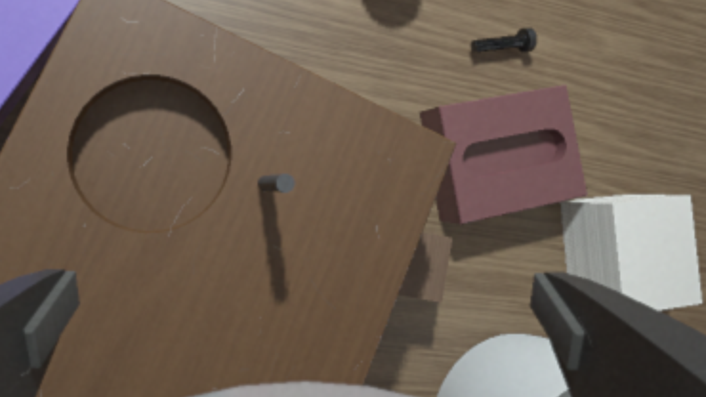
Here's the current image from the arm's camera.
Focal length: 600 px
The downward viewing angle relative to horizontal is 72 deg.
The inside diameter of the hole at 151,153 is 4.5 cm.
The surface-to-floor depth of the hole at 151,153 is 1.0 cm.
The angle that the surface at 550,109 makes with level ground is 0 deg.
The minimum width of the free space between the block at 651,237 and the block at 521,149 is 0.3 cm.
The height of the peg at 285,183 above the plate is 3.1 cm.
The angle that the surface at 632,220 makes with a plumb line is 90 deg.
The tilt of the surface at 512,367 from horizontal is 88 deg.
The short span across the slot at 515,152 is 1.5 cm.
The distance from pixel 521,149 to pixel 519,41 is 5.1 cm.
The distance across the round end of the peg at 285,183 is 0.5 cm.
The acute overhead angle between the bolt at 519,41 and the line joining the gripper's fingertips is 10 deg.
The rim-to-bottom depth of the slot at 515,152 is 0.7 cm.
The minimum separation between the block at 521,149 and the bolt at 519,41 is 1.9 cm.
